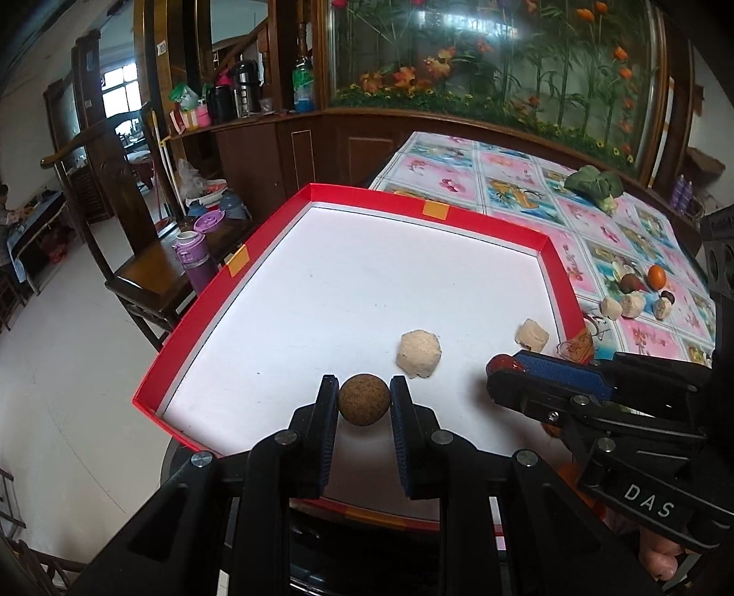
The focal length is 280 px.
I need to know which is nearer the camera, the surface at (193, 444) or the surface at (418, 107).
[A] the surface at (418, 107) [B] the surface at (193, 444)
B
I need to know which is nearer the camera, the surface at (352, 122) or the surface at (365, 295).
[A] the surface at (365, 295) [B] the surface at (352, 122)
A
I need to know which is nearer the camera, the surface at (587, 439) or the surface at (149, 408).
[A] the surface at (587, 439) [B] the surface at (149, 408)
A
What is the distance between the camera and the surface at (219, 366)?
[A] 159 millimetres [B] 294 millimetres
A
Straight-line distance, the surface at (352, 122) to the surface at (587, 439)?
[A] 1493 millimetres [B] 815 millimetres [C] 2736 millimetres [D] 444 millimetres
A
